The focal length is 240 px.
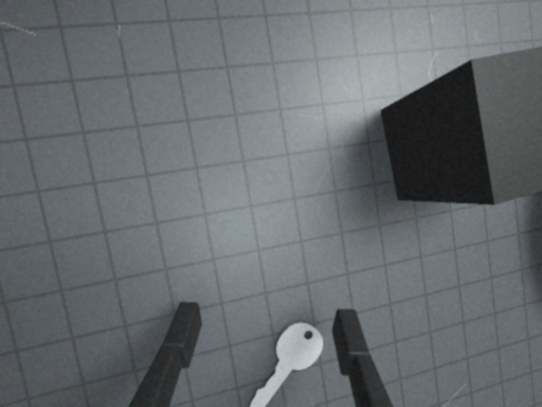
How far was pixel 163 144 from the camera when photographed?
3.73 inches

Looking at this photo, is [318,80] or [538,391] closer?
[318,80]

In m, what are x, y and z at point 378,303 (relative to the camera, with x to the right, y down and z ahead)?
(0.050, 0.047, 0.113)

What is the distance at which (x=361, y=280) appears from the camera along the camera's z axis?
111 millimetres

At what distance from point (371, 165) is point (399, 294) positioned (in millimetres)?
62

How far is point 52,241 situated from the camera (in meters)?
0.09

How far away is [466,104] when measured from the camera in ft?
0.23

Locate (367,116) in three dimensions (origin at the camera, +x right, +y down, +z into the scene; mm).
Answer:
(43, -39, 108)

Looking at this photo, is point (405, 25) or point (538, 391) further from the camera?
point (538, 391)

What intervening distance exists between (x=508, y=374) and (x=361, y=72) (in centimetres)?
17.2

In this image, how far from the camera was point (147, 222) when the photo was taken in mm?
95

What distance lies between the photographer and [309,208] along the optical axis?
0.11 meters

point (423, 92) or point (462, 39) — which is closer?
point (423, 92)

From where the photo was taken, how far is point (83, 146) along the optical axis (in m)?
0.09

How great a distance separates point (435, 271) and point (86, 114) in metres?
0.17

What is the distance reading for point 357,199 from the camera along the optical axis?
10.9cm
